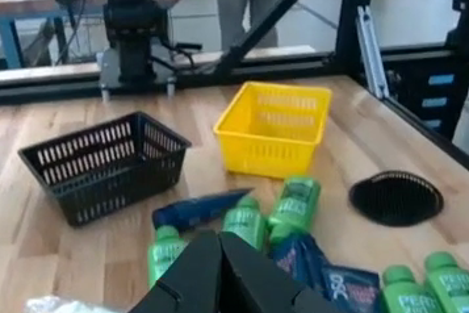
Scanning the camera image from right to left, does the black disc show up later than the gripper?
no
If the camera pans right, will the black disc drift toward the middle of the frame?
yes
